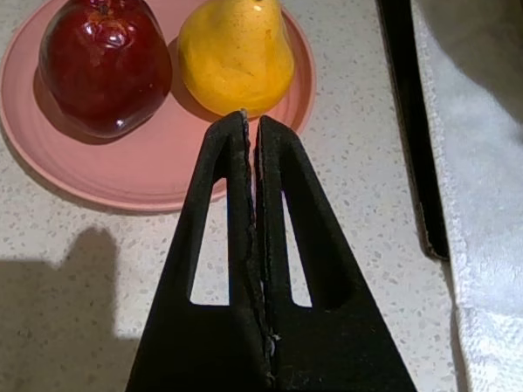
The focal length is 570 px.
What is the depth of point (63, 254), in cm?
30.2
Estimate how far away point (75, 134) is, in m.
0.332
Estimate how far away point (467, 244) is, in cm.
30.8
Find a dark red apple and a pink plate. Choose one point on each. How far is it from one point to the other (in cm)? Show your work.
Dark red apple: at (104, 71), depth ~ 28.2 cm
Pink plate: at (127, 173), depth ~ 32.3 cm
Offset in the image plane ~ 5.2 cm
Depth offset = 32.3 - 28.2 = 4.1 cm
Distance = sqrt(offset in the image plane**2 + depth offset**2) = sqrt(5.2**2 + 4.1**2) = 6.6 cm
